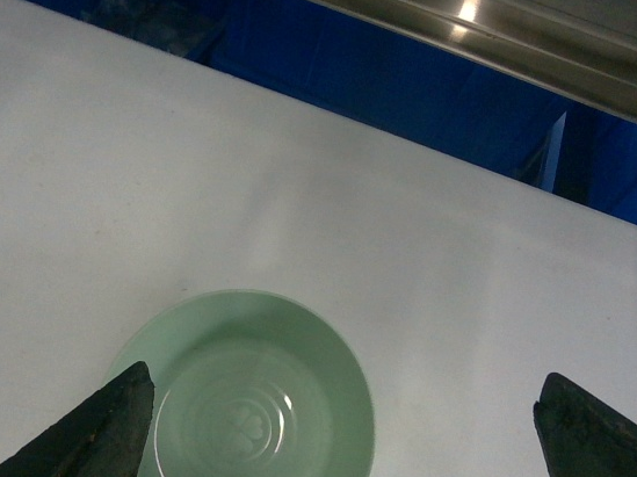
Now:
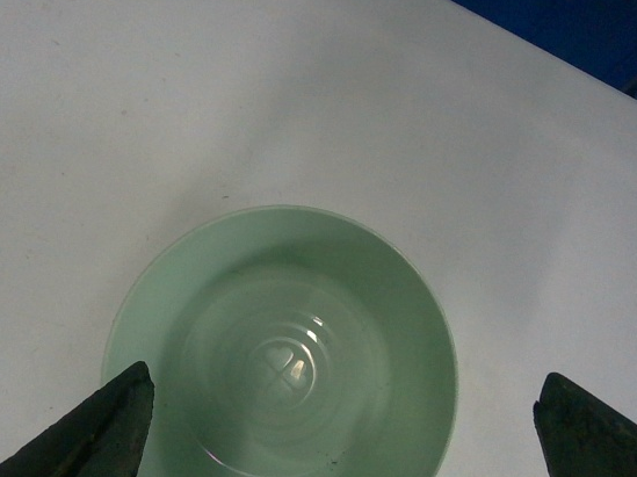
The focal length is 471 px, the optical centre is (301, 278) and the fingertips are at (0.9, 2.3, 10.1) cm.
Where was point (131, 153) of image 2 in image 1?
[105, 264]
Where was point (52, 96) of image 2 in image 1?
[39, 226]
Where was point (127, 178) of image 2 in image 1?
[102, 283]
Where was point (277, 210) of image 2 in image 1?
[226, 294]
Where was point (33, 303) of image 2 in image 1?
[27, 394]
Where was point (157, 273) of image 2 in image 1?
[130, 354]
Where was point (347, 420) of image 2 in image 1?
[300, 464]
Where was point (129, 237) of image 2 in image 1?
[106, 330]
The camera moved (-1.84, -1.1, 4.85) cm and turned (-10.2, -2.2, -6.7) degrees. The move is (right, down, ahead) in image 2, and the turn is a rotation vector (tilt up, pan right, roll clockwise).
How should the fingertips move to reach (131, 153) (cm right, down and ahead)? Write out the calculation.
Same point in image 1: (105, 264)
Lens distortion: small
Corrected for the turn = (105, 264) rotated by (10.2, 2.2, 6.7) degrees = (129, 158)
Parallax in y = 158 - 153 = 5 px, too small to triangulate
Estimated depth ~ 20.6 cm
Right of the camera = (x - centre x) * depth / focal length = (131 - 301) * 20.6 / 471 = -7.4 cm
Down from the camera = (y - centre y) * depth / focal length = (153 - 278) * 20.6 / 471 = -5.5 cm
Offset = (right, down, depth) - fingertips = (-7.4, -5.5, 20.6) - (0.9, 2.3, 10.1) = (-8.3, -7.8, 10.5) cm
Between the fingers? no
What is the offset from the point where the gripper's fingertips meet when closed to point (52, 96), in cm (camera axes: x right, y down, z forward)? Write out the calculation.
Same point in image 1: (39, 226)
Lens distortion: small
Corrected for the turn = (39, 226) rotated by (10.2, 2.2, 6.7) degrees = (65, 110)
Parallax in y = 110 - 96 = 14 px
Pixels from centre = 110 - 278 = -168 px
Depth = (focal length * move down - pixels from centre * move ahead) / parallax = (471 * (-1.1) - (-168) * 4.85) / 14 = (-518.1 - (-814.8)) / 14 = 296.7 / 14 = 21.2 cm
Right of the camera = (x - centre x) * depth / focal length = (52 - 301) * 21.2 / 471 = -11.2 cm
Down from the camera = (y - centre y) * depth / focal length = (96 - 278) * 21.2 / 471 = -8.2 cm
Offset = (right, down, depth) - fingertips = (-11.2, -8.2, 21.2) - (0.9, 2.3, 10.1) = (-12.1, -10.5, 11.1) cm
Between the fingers? no
